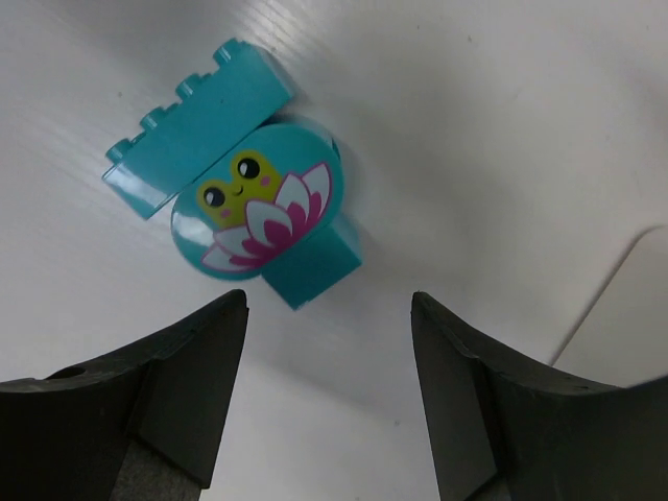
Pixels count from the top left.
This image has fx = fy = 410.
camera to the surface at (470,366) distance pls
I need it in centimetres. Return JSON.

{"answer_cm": 8.0}

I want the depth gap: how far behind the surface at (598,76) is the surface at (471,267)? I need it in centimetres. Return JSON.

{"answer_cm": 3.0}

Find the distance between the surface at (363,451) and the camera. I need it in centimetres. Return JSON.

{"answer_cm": 22.4}

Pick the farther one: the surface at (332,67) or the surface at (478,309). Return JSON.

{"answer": "surface at (478,309)"}

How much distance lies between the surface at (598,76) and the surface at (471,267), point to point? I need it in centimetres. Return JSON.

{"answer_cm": 8.8}

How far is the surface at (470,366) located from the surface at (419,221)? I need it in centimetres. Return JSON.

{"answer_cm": 9.8}

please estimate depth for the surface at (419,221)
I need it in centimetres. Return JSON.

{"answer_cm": 17.2}

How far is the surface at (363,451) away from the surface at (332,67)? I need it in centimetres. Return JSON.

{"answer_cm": 19.4}

